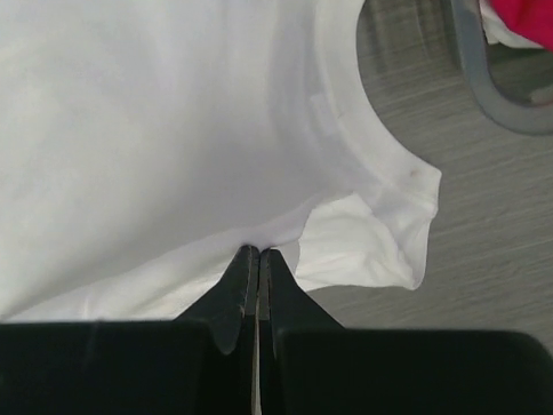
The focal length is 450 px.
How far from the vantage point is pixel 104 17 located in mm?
288

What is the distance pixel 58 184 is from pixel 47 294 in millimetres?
89

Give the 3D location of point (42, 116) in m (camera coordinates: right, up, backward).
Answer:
(-0.161, 0.063, -0.304)

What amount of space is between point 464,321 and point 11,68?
38.2 centimetres

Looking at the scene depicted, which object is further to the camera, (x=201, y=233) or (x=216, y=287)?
(x=201, y=233)

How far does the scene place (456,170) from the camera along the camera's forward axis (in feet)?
1.062

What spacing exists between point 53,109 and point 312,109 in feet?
0.585

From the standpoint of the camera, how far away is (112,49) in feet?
0.962

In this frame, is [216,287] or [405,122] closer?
[216,287]

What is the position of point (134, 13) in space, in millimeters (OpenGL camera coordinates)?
(-93, 127, -288)

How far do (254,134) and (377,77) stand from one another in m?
0.092

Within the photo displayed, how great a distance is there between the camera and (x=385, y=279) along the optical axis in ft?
1.098

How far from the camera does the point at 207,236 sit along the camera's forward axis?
0.331 meters

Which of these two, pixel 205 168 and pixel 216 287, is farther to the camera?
pixel 205 168

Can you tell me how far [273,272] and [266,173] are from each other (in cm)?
20.6

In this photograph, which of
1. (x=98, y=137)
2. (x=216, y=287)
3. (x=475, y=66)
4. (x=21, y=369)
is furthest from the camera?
(x=98, y=137)

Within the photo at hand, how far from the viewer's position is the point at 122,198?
32.1cm

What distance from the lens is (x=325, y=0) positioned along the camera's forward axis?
289 mm

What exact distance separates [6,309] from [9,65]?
0.604 ft

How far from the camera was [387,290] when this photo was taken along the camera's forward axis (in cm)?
34.9

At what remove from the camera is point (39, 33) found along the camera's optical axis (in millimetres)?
289

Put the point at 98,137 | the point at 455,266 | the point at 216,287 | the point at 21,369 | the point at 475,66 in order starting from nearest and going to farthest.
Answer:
1. the point at 21,369
2. the point at 216,287
3. the point at 475,66
4. the point at 98,137
5. the point at 455,266

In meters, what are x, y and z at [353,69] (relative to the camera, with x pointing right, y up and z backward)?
(0.052, 0.093, -0.302)
